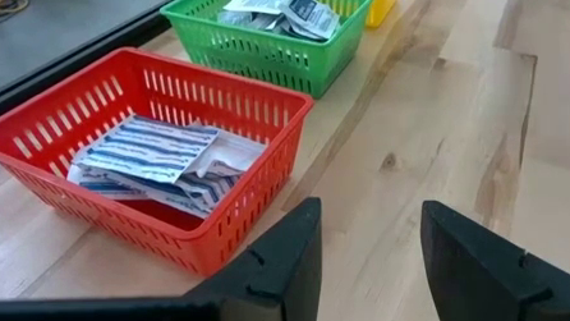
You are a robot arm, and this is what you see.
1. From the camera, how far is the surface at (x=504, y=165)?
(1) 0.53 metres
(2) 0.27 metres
(2) 0.27 metres
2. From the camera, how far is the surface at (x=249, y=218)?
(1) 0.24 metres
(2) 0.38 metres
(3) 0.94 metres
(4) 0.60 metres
(1) 0.24 metres
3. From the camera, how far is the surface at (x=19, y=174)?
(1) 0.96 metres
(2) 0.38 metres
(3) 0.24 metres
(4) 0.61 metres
(3) 0.24 metres
